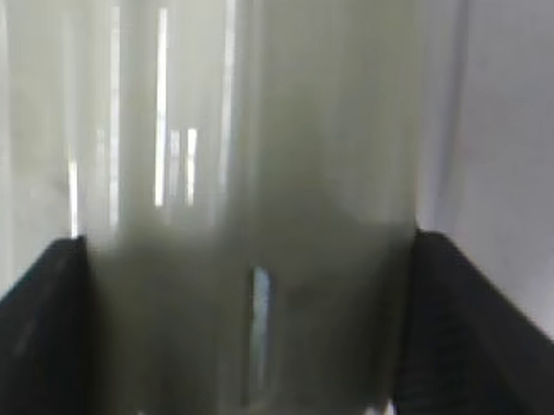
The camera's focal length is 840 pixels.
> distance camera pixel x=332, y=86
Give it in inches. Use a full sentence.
The camera's distance to pixel x=332, y=86 comes out to 3.4 in.
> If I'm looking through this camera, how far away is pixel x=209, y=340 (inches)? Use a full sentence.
The range from the camera to pixel x=209, y=340 is 3.8 in.
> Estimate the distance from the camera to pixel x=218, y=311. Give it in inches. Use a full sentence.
The z-distance from the camera to pixel x=218, y=311 is 3.7 in.
